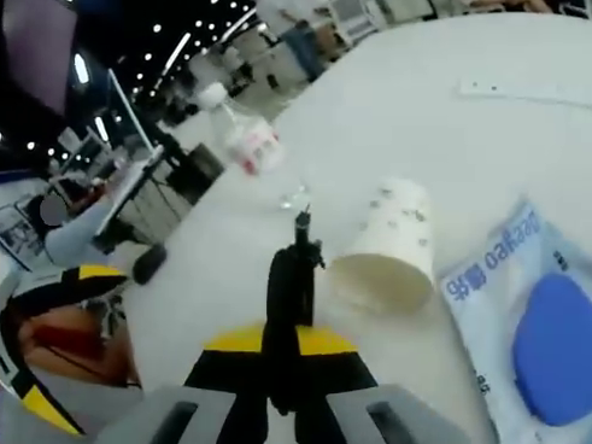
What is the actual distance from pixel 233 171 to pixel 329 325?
16.79 inches

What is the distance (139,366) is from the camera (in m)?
0.28

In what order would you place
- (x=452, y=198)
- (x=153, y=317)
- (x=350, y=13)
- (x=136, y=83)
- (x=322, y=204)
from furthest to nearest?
(x=136, y=83), (x=350, y=13), (x=153, y=317), (x=322, y=204), (x=452, y=198)

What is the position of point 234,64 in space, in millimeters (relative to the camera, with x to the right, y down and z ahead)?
(-1210, -3214, 4401)

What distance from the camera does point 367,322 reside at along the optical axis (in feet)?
0.57

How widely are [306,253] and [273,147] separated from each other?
176 millimetres

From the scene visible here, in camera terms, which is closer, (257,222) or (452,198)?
(452,198)

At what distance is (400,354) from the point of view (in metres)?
0.14

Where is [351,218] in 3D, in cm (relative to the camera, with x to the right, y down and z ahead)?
(5.6, -0.3, 25.5)

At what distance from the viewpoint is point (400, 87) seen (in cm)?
38.0

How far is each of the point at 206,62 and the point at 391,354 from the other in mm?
5612

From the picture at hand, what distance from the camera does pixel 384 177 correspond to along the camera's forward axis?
0.872 ft

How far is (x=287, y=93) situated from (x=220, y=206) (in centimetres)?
402.8

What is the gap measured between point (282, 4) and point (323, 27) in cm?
61.4

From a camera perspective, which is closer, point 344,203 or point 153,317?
point 344,203

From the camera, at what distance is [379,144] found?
309 millimetres

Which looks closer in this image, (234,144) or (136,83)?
(234,144)

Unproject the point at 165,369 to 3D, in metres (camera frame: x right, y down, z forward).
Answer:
(-0.156, 0.184, 0.246)

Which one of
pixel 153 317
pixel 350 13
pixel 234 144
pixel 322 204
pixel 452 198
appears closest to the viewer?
pixel 452 198

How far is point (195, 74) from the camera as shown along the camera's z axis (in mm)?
4323

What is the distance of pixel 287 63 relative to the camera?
3895 mm

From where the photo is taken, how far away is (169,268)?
0.41 m

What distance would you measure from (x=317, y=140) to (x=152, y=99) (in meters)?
5.38
